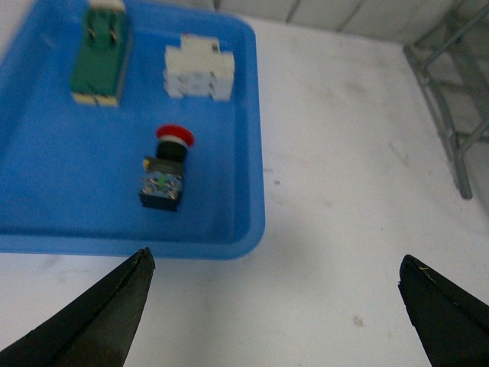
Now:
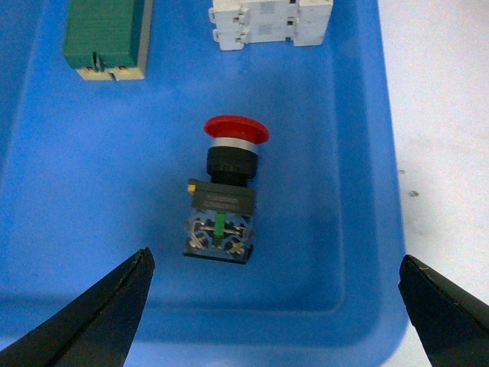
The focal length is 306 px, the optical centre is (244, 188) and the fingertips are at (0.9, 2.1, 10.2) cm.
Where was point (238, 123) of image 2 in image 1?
[177, 129]
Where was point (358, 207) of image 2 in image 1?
[242, 182]
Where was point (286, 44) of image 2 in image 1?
[208, 98]
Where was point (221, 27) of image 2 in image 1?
[170, 81]
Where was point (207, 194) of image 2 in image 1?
[156, 163]
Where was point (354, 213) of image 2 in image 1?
[240, 186]
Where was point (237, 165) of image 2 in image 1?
[174, 150]
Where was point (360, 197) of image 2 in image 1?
[243, 177]
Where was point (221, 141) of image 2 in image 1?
[166, 138]
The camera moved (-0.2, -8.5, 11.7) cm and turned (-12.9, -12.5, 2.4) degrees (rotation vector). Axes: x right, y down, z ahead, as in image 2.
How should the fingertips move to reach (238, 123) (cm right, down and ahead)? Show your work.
Same point in image 1: (177, 129)
Lens distortion: small
Corrected for the turn = (177, 129) rotated by (12.9, 12.5, -2.4) degrees = (239, 57)
Parallax in y = 57 - 123 = -66 px
Pixels from centre = 57 - 188 = -131 px
Depth = (focal length * move down - pixels from centre * move ahead) / parallax = (306 * (-8.5) - (-131) * 11.7) / (-66) = (-2601 - (-1532.7)) / (-66) = -1068.3 / (-66) = 16.2 cm
Right of the camera = (x - centre x) * depth / focal length = (238 - 244) * 16.2 / 306 = -0.3 cm
Down from the camera = (y - centre y) * depth / focal length = (123 - 188) * 16.2 / 306 = -3.4 cm
From the fingertips = (right, down, depth) - fingertips = (-0.3, -3.4, 16.2) - (0.9, 2.1, 10.2) = (-1.2, -5.5, 6.0) cm
If I closed now, would that point be between the fingertips? no
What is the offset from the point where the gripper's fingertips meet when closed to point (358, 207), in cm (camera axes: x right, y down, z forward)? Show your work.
Same point in image 1: (242, 182)
Lens distortion: small
Corrected for the turn = (242, 182) rotated by (12.9, 12.5, -2.4) degrees = (309, 109)
Parallax in y = 109 - 207 = -98 px
Pixels from centre = 109 - 188 = -79 px
Depth = (focal length * move down - pixels from centre * move ahead) / parallax = (306 * (-8.5) - (-79) * 11.7) / (-98) = (-2601 - (-924.3)) / (-98) = -1676.7 / (-98) = 17.1 cm
Right of the camera = (x - centre x) * depth / focal length = (358 - 244) * 17.1 / 306 = 6.4 cm
Down from the camera = (y - centre y) * depth / focal length = (207 - 188) * 17.1 / 306 = 1.1 cm
From the fingertips = (right, down, depth) - fingertips = (6.4, 1.1, 17.1) - (0.9, 2.1, 10.2) = (5.5, -1.0, 6.9) cm
If I closed now, would that point be between the fingertips? no
